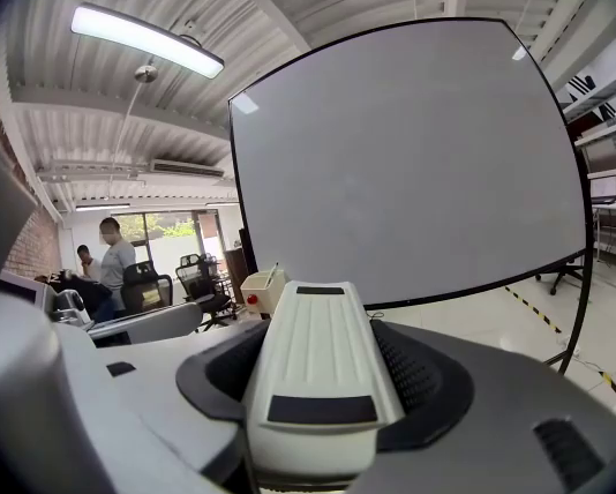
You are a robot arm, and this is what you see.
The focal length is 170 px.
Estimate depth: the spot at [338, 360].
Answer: Roughly 72 mm.
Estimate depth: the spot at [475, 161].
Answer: Roughly 283 mm.
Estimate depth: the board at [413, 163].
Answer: Roughly 352 mm.
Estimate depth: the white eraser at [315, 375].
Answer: Roughly 66 mm.
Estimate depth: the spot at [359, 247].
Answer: Roughly 448 mm.
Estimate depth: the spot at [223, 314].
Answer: Roughly 2361 mm.
